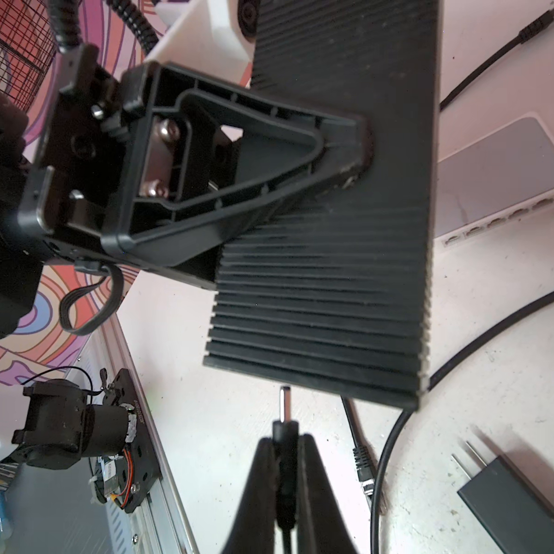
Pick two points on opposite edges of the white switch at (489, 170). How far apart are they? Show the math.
Actual size ≈ 6.9 cm
Edges: (475, 141), (512, 219)
Apparent size = √((512 - 475)² + (219 - 141)²) = 86 px
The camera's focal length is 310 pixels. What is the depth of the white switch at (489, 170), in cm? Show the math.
Distance = focal length · actual size / apparent size = 310 · 6.9 / 86 = 24.9 cm
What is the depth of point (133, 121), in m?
0.112
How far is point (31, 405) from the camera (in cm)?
35.7
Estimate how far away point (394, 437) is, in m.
0.229
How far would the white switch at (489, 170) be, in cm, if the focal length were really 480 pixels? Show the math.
Distance = focal length · actual size / apparent size = 480 · 6.9 / 86 = 38.5 cm
